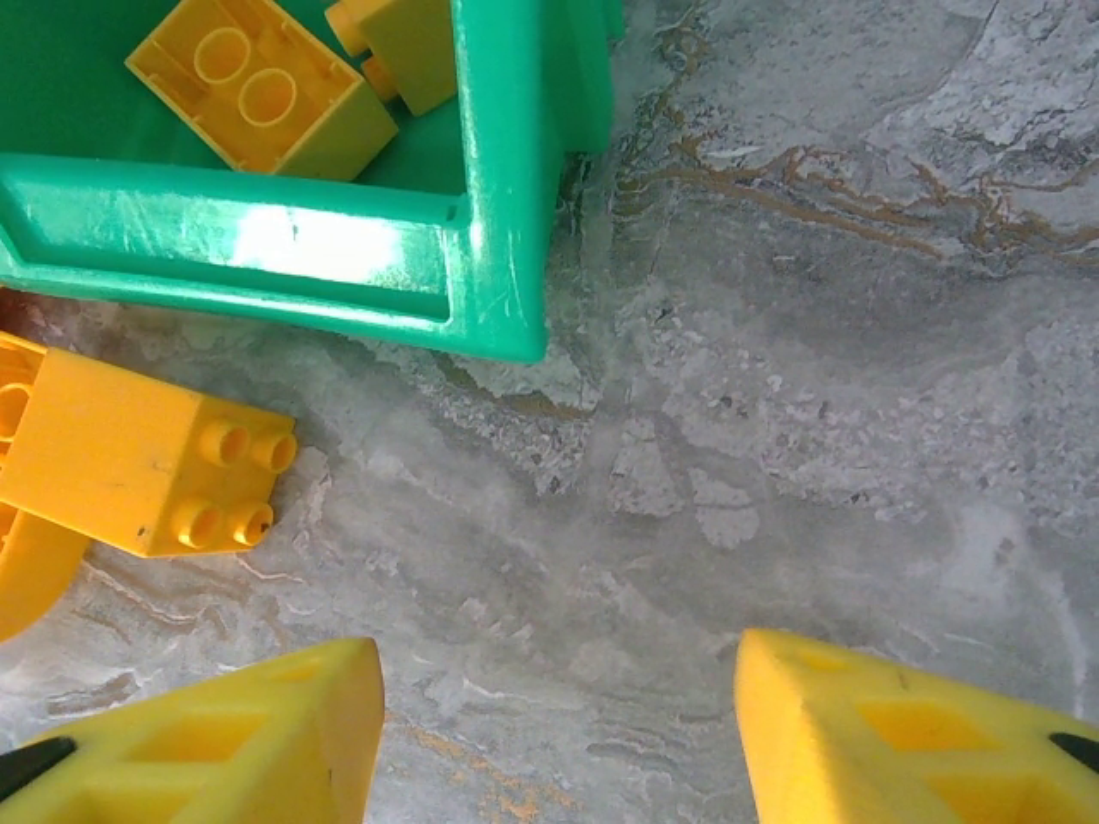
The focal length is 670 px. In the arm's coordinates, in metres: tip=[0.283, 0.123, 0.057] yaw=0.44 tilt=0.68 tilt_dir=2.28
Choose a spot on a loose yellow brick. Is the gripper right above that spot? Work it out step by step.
Loose yellow brick: at (146, 454)
Going straight down, the gripper lands at: (602, 632)
Error right in the image ≈ -0.080 m
Error up in the image ≈ 0.035 m
Image right, in the arm's axes = (cos(yaw), sin(yaw)) = (cos(0.44), sin(0.44)) = (0.905, 0.426)
Image up, in the arm's axes = (-sin(yaw), cos(yaw)) = (-0.426, 0.905)
Move = error right × image right + error up × image up = -0.080 × (0.905, 0.426) + 0.035 × (-0.426, 0.905) = (-0.087, -0.002) m
Goal = tip + move = (0.283, 0.123) + (-0.087, -0.002) = (0.196, 0.121) m
Length of the move = √((-0.087)² + (-0.002)²) = 0.087 m
Lined up (within 0.02 m)? 0.087 ≥ 0.02, so no
